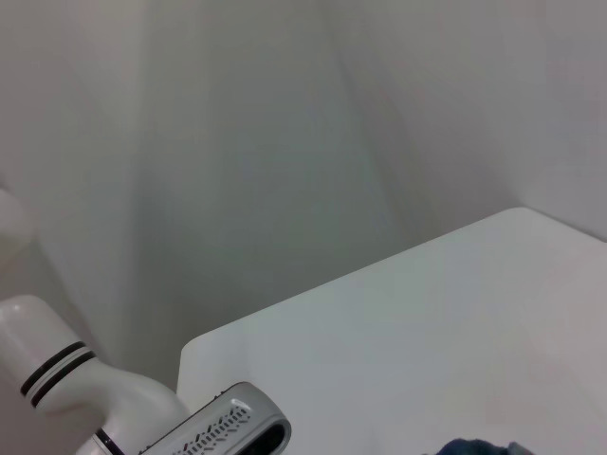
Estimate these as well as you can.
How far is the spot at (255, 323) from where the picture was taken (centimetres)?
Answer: 86.8 centimeters
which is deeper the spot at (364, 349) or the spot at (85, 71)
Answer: The spot at (85, 71)
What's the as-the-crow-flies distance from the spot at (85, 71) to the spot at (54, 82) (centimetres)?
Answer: 8.7 centimeters
